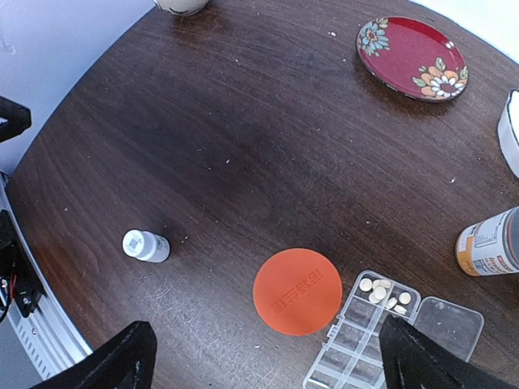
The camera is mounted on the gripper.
Compared with the jaws, the bottle at (487, 246) is off to the right.
In the gripper's forward direction, the gap from the tips to the bottle at (487, 246) measures 3 inches.
